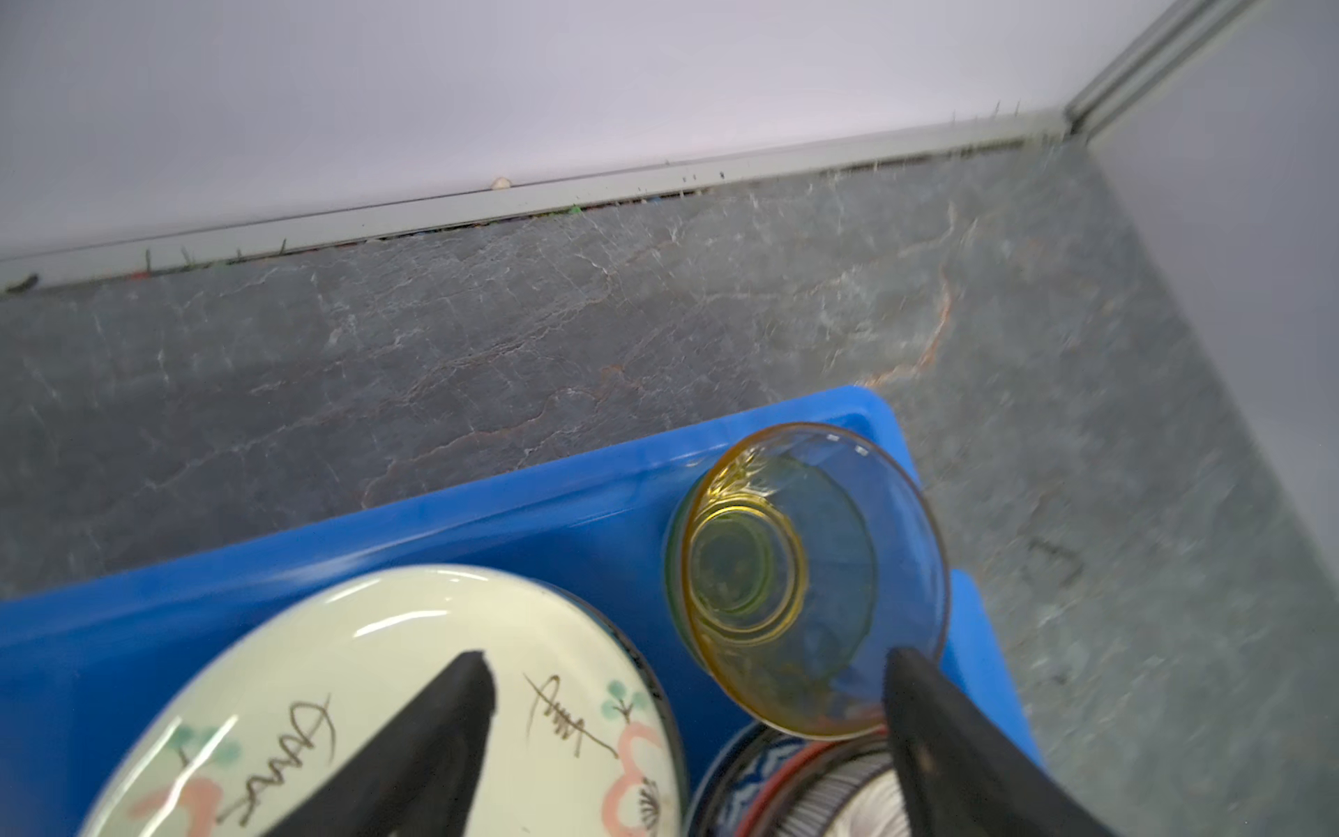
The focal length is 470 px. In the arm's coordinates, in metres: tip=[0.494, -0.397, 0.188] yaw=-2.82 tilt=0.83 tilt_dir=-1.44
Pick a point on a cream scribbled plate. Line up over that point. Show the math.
Cream scribbled plate: at (406, 653)
Spot straight below the gripper: (619, 637)
Gap right in the image ≈ -0.086 m
Gap up in the image ≈ -0.004 m
Image right, in the arm's axes = (cos(yaw), sin(yaw)) = (cos(-2.82), sin(-2.82)) = (-0.949, -0.316)
Image up, in the arm's axes = (-sin(yaw), cos(yaw)) = (0.316, -0.949)
Move = gap right · image right + gap up · image up = -0.086 · (-0.949, -0.316) + (-0.004) · (0.316, -0.949) = (0.080, 0.031) m
Goal = tip + move = (0.494, -0.397) + (0.080, 0.031) = (0.574, -0.366) m
Distance to move = √(0.080² + 0.031²) = 0.086 m
Already lined up (within 0.02 m)? 0.086 ≥ 0.02, so no
